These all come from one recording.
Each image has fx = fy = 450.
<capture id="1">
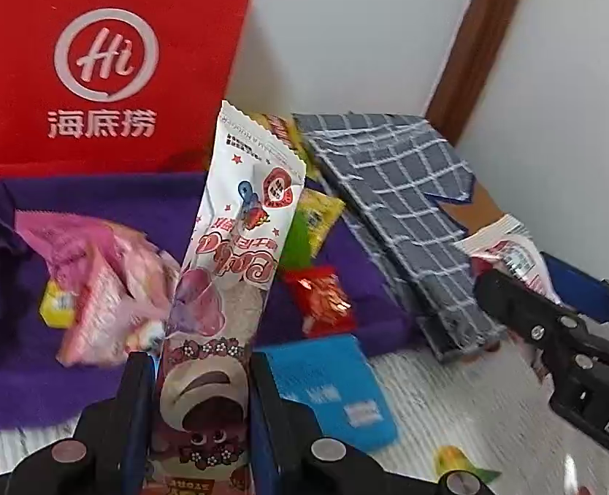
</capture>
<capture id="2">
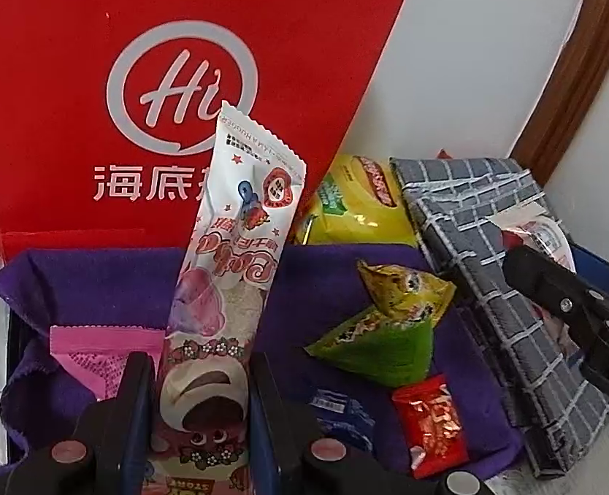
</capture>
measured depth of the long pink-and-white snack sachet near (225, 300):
4.4 in.
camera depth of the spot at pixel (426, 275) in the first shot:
16.7 in.
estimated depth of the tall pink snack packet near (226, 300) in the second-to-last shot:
4.4 in.
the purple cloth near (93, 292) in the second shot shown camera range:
11.0 in.
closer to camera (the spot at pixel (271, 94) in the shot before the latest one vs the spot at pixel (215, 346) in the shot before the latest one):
The spot at pixel (215, 346) in the shot before the latest one.
